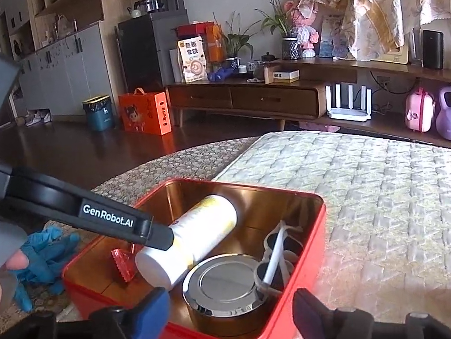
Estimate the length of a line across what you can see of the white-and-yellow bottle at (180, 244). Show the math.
Actual size: about 11.6 cm
Edges: (145, 279), (228, 200)
Size in pixels = sqrt((228 - 145)^2 + (279 - 200)^2) = 115 px
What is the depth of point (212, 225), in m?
0.32
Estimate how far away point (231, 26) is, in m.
2.07
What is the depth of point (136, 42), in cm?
219.2
